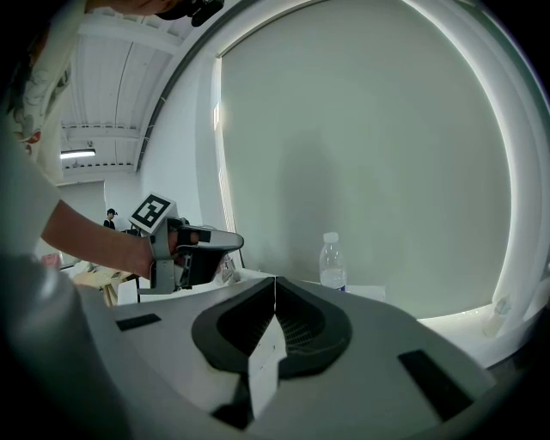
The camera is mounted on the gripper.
Need depth of pixel (186, 250) from the camera. Use inches. Number only.
Answer: 6.9
Between pixel (242, 109) and pixel (180, 265), what's closest to the camera?
Answer: pixel (180, 265)
I'm wondering how far pixel (334, 159) is from pixel (256, 162). Use inches. Number only.
Answer: 15.0
